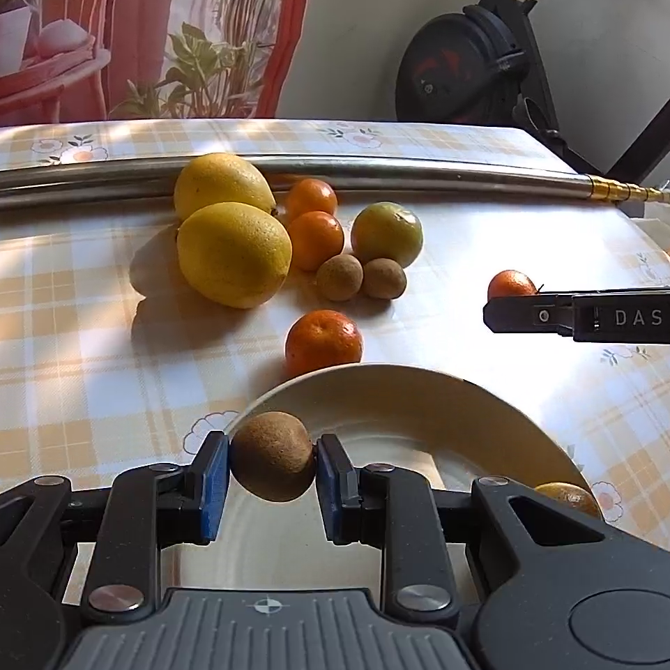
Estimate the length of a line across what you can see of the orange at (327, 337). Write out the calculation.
True size ≈ 3.7 cm
Opposite edges: (285, 347), (359, 331)
Size in pixels = √((359 - 285)² + (347 - 331)²) = 76 px
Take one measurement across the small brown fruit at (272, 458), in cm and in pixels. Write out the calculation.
True size ≈ 2.5 cm
Opposite edges: (272, 412), (272, 500)
Size in pixels = 500 - 412 = 88 px
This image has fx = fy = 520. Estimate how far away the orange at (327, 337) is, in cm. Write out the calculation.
Distance from the camera = focal length · true size / size in pixels = 520 · 3.7 / 76 = 25.3 cm
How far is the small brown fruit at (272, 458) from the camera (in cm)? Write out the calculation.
Distance from the camera = focal length · true size / size in pixels = 520 · 2.5 / 88 = 14.8 cm
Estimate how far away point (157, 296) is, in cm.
29.2
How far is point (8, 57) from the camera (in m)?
0.528
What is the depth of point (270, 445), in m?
0.136
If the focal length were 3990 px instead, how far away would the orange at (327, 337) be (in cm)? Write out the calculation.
Distance from the camera = focal length · true size / size in pixels = 3990 · 3.7 / 76 = 194.2 cm
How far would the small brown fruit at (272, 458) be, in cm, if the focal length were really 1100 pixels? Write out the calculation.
Distance from the camera = focal length · true size / size in pixels = 1100 · 2.5 / 88 = 31.2 cm
